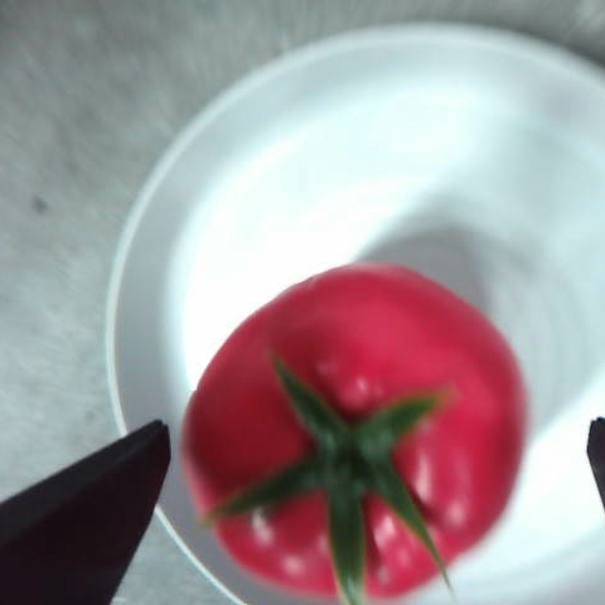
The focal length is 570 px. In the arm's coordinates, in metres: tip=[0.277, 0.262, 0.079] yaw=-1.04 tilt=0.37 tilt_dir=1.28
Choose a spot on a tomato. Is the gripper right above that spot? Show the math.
Tomato: pixel (358, 430)
Spot straight below the gripper: (382, 437)
Gap right in the picture: about -0.002 m
Gap up in the picture: about 0.005 m
Picture right, in the arm's axes = (cos(yaw), sin(yaw)) = (cos(-1.04), sin(-1.04)) = (0.506, -0.862)
Picture up, in the arm's axes = (-sin(yaw), cos(yaw)) = (0.862, 0.506)
Move = gap right * picture right + gap up * picture up = -0.002 * (0.506, -0.862) + 0.005 * (0.862, 0.506) = (0.003, 0.004) m
New position = tip + move = (0.277, 0.262) + (0.003, 0.004) = (0.280, 0.266) m
Length of the move = sqrt(0.003^2 + 0.004^2) = 0.005 m
Lined up (within 0.02 m)? 0.005 < 0.02, so yes
